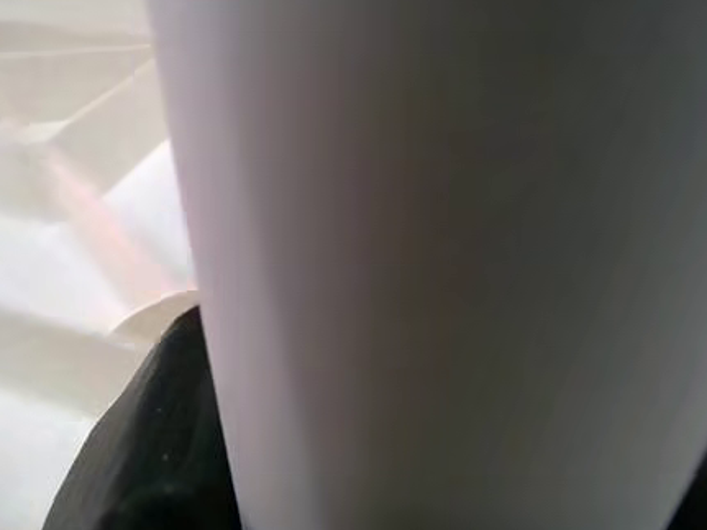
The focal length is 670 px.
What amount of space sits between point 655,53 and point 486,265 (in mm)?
18

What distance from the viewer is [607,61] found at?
0.042 m

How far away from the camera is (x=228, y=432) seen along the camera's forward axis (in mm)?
62

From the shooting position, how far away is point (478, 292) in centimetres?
5.1

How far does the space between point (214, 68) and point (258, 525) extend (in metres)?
0.041

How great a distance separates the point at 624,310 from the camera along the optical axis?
0.052 metres

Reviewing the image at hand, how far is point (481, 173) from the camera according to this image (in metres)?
0.046

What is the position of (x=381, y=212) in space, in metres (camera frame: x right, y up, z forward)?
(0.002, 0.004, 0.049)

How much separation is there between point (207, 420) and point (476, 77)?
0.039 metres

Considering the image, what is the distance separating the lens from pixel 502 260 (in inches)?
1.93

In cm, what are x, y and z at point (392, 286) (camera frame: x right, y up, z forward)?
(0.3, -0.2, 5.2)

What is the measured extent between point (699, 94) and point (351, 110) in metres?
0.023

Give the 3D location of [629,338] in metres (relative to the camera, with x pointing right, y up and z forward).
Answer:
(0.022, -0.006, 0.054)

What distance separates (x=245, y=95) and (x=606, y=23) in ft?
0.085

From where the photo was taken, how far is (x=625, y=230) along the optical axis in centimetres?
4.8

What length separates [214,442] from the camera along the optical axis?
0.202 feet

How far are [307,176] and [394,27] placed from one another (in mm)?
13

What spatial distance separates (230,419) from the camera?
2.43 inches
